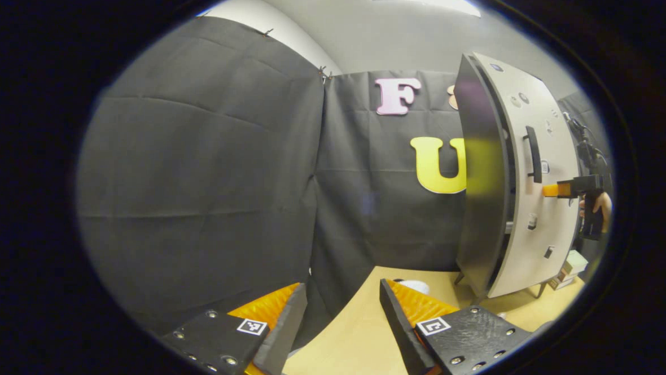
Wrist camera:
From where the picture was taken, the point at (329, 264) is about 98.5cm away.
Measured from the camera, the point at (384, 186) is 88.8cm away.
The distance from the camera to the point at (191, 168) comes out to 45.0cm.
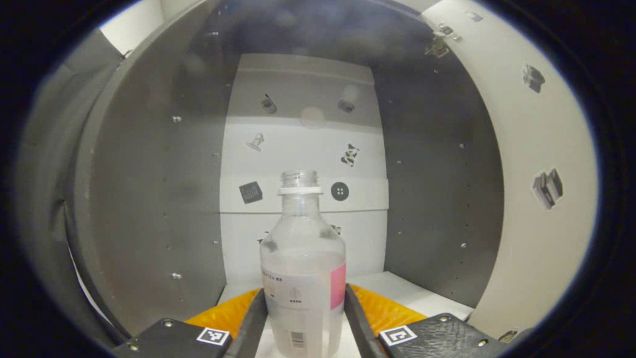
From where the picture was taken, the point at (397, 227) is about 38.7cm away.
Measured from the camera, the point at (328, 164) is 40.5cm away.
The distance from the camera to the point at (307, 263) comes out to 10.0cm.
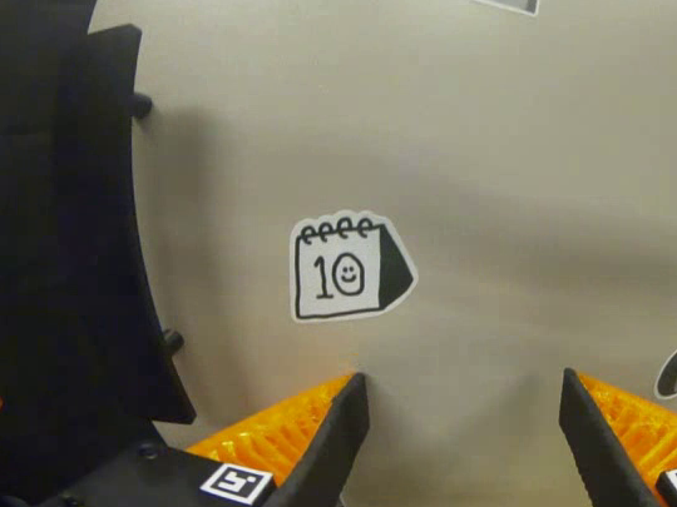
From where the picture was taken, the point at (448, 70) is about 12.7cm away.
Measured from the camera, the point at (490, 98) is 12.7cm away.
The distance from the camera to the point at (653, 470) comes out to 6.3cm.
